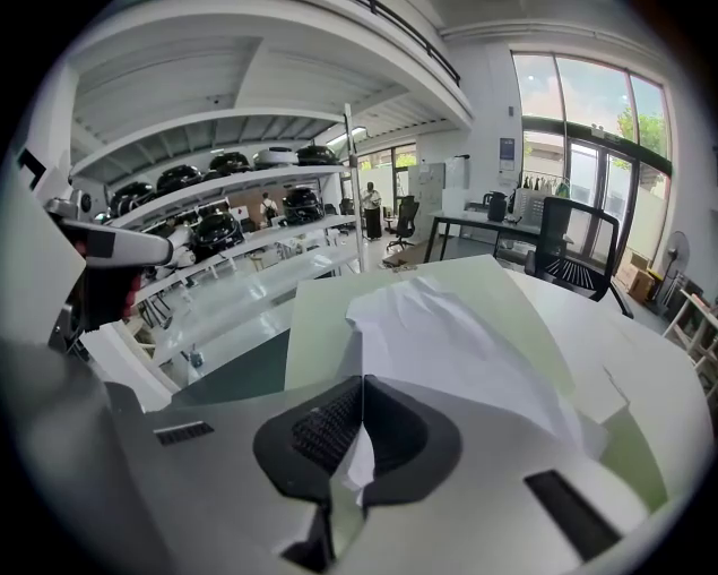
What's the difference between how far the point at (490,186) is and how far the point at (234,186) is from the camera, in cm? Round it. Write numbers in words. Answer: one hundred ninety-eight centimetres
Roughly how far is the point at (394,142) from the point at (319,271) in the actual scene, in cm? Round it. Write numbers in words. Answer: five hundred eighteen centimetres
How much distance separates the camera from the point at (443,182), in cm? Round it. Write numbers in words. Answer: three hundred fifty-seven centimetres
